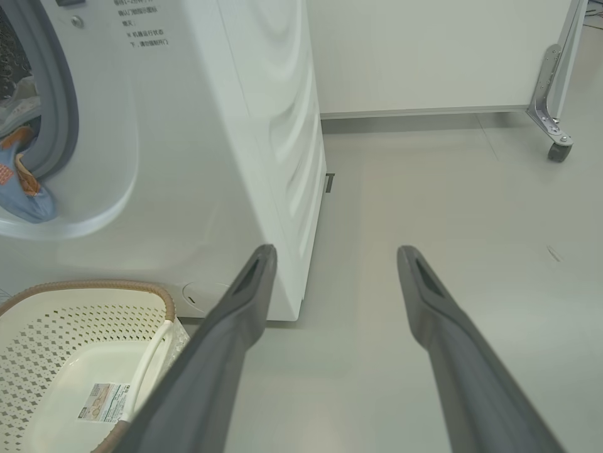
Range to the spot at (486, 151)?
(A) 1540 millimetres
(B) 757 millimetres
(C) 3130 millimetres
B
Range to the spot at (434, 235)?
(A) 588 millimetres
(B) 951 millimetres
A
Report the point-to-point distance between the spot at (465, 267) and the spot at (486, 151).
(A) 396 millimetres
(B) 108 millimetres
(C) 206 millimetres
A
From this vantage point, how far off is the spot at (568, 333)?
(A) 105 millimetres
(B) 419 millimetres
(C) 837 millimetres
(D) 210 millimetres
B
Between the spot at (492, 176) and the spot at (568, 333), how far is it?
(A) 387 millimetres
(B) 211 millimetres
A
